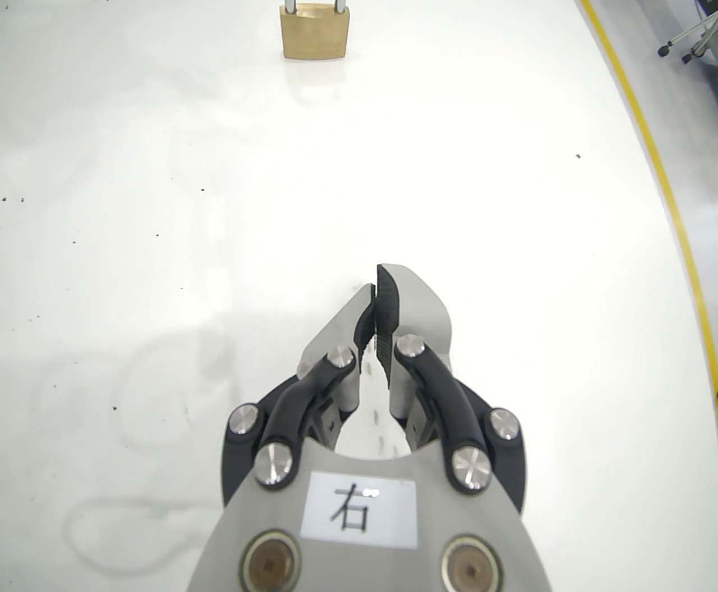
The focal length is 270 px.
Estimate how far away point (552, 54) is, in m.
0.235
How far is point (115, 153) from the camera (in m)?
0.160
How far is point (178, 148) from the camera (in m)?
0.166
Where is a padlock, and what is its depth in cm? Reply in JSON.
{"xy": [313, 33], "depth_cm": 17.1}
